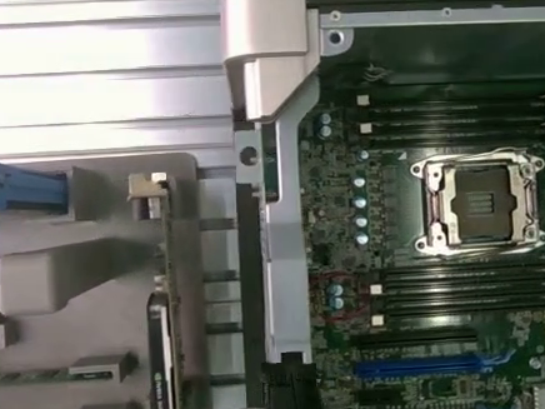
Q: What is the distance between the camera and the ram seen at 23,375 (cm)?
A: 35.6 cm from the camera.
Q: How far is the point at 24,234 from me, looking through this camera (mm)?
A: 363 mm, roughly.
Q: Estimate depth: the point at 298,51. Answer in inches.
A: The point at 298,51 sits about 8.4 in away.
